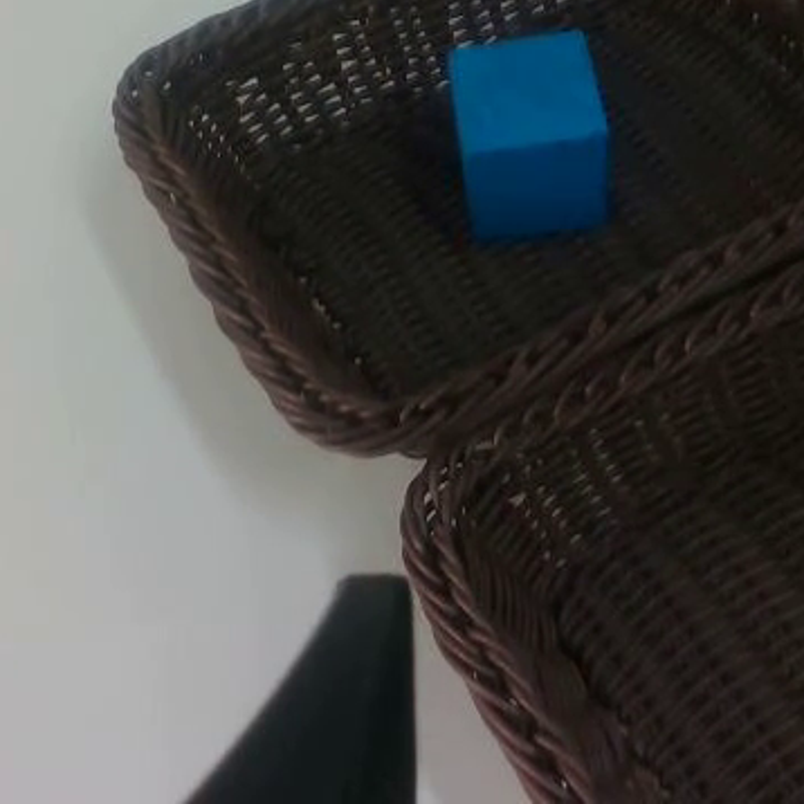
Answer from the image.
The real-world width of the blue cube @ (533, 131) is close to 5.0 cm.
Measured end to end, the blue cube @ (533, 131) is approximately 7.1 cm.
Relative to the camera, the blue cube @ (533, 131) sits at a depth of 46.1 cm.
